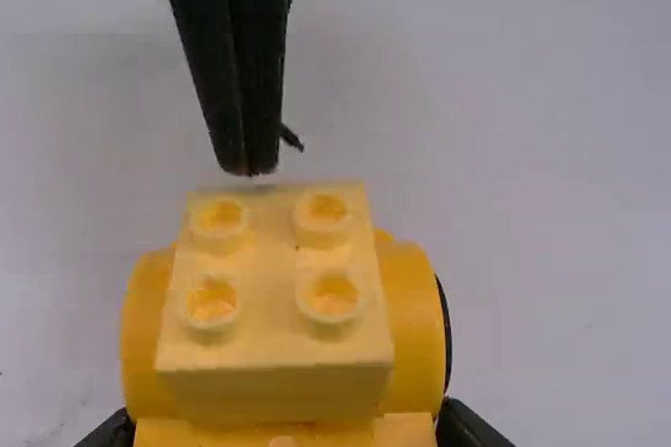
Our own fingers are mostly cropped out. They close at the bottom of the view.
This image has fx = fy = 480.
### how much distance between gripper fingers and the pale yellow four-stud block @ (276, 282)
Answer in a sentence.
The pale yellow four-stud block @ (276, 282) sits 3.9 cm from the gripper's fingertips.

